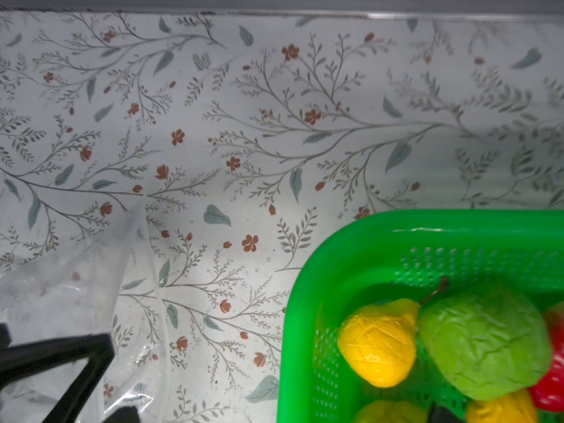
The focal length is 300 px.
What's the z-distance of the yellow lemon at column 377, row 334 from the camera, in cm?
Maybe 19.8 cm.
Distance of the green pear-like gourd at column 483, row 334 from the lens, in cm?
Looks like 17.1 cm.
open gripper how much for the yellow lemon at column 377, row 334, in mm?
It measures about 51 mm.
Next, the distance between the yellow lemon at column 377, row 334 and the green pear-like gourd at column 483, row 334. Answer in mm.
They're about 60 mm apart.
